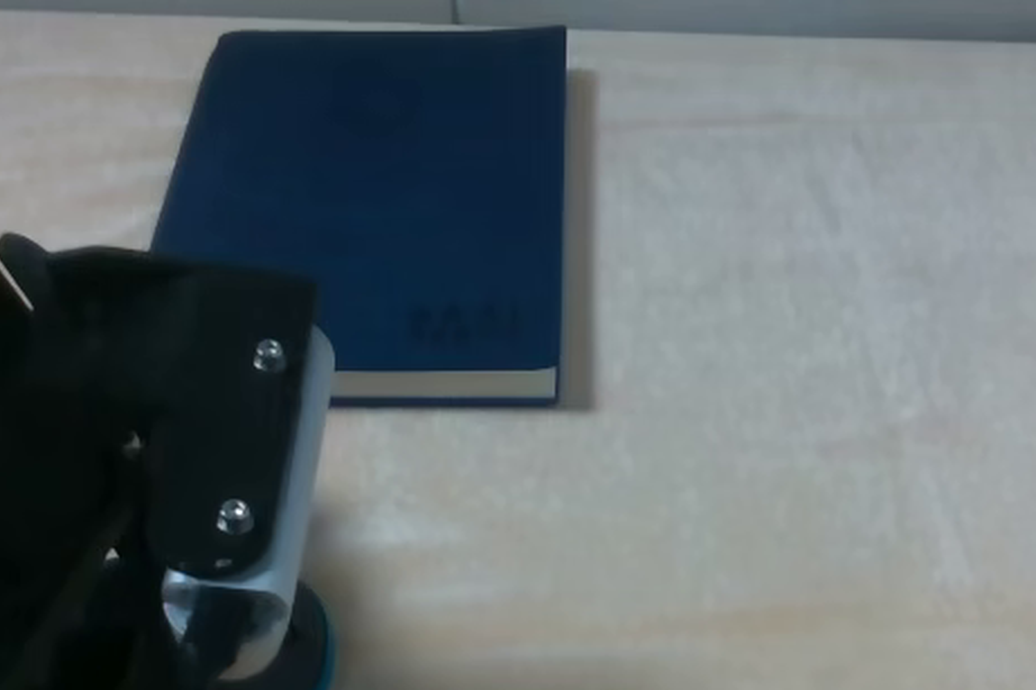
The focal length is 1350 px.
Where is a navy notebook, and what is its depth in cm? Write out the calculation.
Position in the image: (383, 165)
Edges: (160, 216), (560, 216)
Size in the image = 560 - 160 = 400 px
Real size ≈ 15.5 cm
Distance = focal length × real size / size in the image = 1350 × 15.5 / 400 = 52.3 cm
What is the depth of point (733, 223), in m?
0.561
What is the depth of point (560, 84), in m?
0.584
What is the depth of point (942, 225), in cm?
56.3
